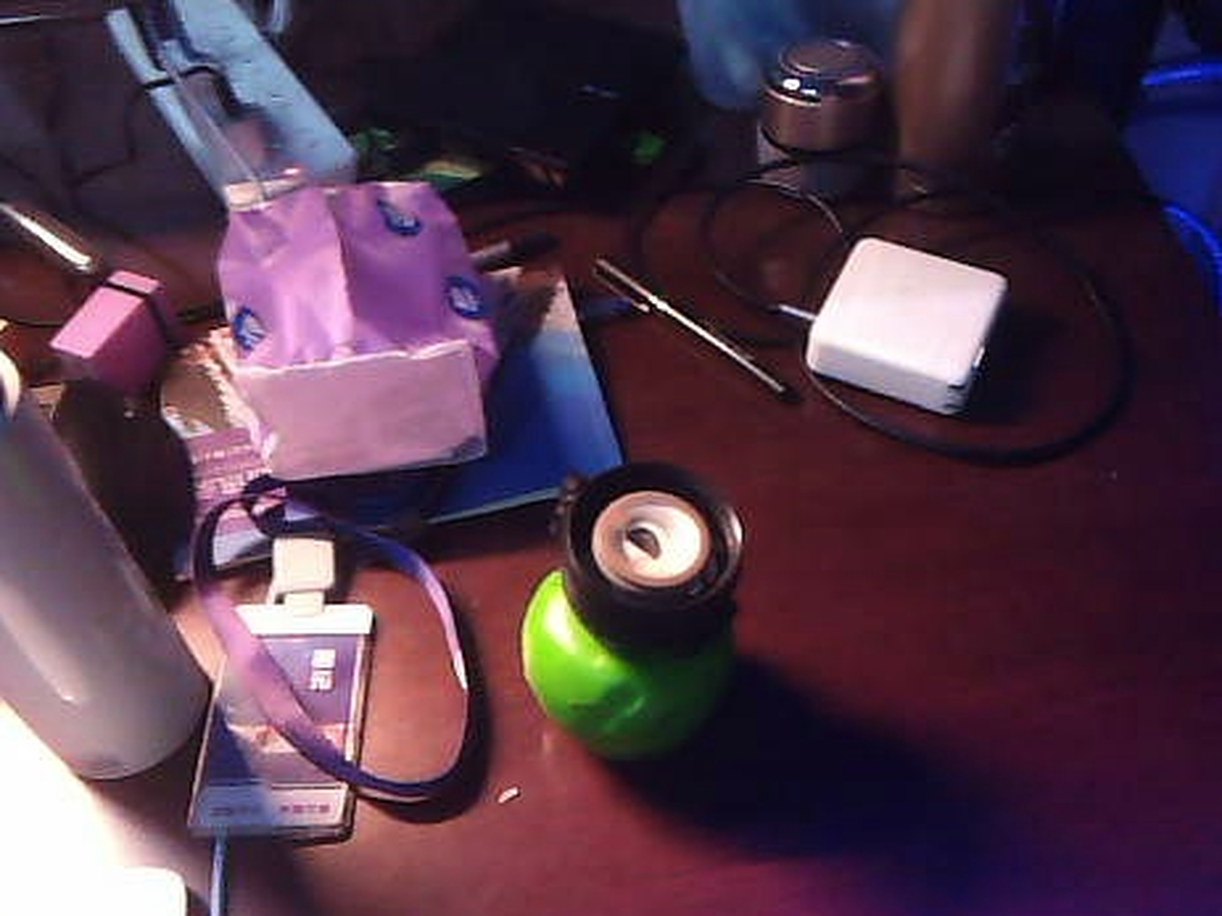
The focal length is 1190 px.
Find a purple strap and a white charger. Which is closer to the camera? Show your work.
Purple strap: pixel (265, 677), depth ≈ 49.7 cm
White charger: pixel (903, 320), depth ≈ 58.0 cm
Depths: 49.7 < 58.0
Closer to the camera: purple strap
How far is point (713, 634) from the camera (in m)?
0.423
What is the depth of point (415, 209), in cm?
56.9
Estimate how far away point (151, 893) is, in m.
0.443
